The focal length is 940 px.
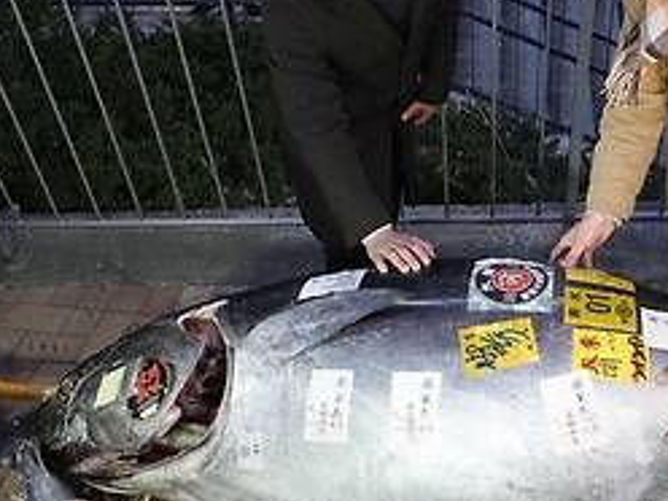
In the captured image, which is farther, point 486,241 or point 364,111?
point 486,241

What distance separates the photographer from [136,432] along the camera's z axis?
2.58 metres

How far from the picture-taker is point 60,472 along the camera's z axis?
2721 mm

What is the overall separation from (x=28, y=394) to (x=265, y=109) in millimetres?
2822

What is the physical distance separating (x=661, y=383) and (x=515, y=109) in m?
3.73

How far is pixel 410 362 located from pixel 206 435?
1.91 feet

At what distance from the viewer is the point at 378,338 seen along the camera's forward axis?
2.47 m

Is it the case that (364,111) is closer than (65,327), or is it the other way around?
(364,111)

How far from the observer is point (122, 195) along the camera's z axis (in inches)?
207

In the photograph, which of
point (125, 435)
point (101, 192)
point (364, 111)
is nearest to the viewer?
point (125, 435)

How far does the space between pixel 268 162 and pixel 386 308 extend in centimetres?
304

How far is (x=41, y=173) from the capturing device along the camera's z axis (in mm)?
5090

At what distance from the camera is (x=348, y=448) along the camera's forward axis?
2.37 metres

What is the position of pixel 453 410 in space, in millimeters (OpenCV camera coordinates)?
(303, 403, 2320)

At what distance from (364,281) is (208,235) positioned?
2.20 metres

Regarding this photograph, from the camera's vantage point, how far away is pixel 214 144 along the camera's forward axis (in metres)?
5.48

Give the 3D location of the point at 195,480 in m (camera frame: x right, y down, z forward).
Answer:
(-0.36, 0.61, 2.53)

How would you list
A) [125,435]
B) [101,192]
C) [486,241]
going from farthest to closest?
[101,192]
[486,241]
[125,435]

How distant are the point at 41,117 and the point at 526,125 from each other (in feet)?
9.26

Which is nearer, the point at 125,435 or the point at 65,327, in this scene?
the point at 125,435

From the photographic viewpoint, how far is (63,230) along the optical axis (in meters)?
4.90

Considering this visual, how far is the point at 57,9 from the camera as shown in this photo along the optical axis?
6.65m

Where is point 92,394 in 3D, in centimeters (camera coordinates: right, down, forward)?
(-66, 41, 271)
